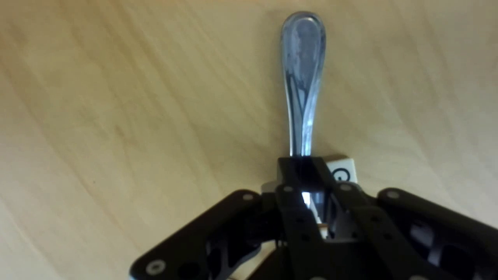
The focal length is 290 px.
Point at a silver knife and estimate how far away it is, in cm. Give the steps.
Position in the image: (304, 51)
Edge pixels: (284, 83), (320, 83)
Size in pixels = 320 − 284 = 36 px
True size ≈ 1.9 cm
Depth = focal length × true size / size in pixels = 290 × 1.9 / 36 = 15.3 cm
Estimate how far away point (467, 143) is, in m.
0.165
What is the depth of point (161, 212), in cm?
18.2
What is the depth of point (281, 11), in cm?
16.3
